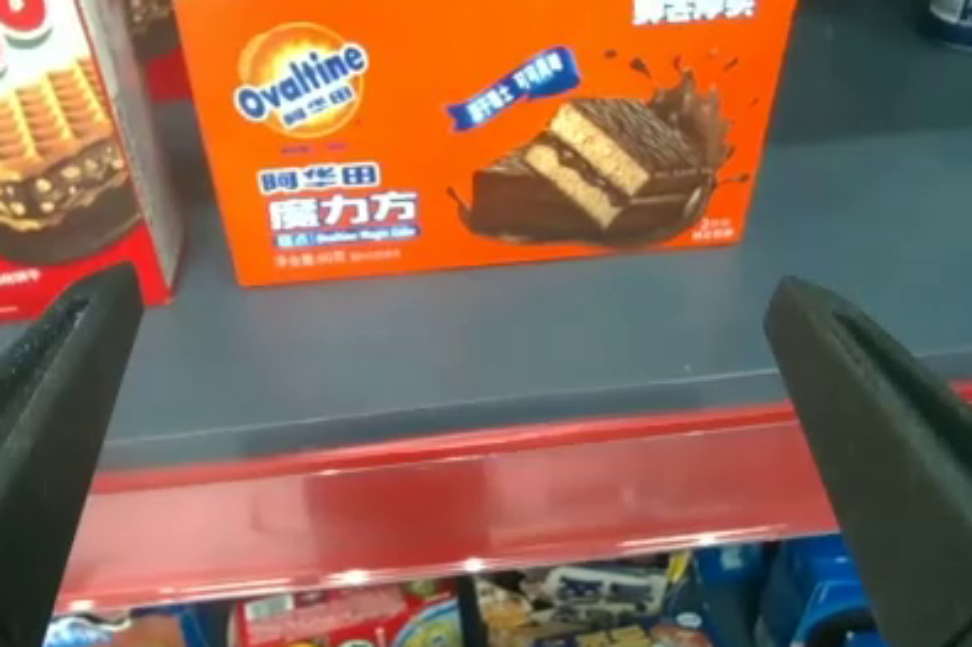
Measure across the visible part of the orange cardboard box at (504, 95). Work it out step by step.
True span ≈ 16.9 cm
Edges: (203, 123), (777, 71)
Apparent span = √((777 − 203)² + (123 − 71)²) = 576 px
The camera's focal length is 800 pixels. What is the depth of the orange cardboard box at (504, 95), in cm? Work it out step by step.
Depth = focal length × true span ÷ apparent span = 800 × 16.9 ÷ 576 = 23.5 cm
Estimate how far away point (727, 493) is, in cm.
22.3
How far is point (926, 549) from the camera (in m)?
0.087
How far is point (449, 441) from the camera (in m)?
0.219
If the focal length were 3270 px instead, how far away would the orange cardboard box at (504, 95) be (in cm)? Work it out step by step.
Depth = focal length × true span ÷ apparent span = 3270 × 16.9 ÷ 576 = 95.9 cm
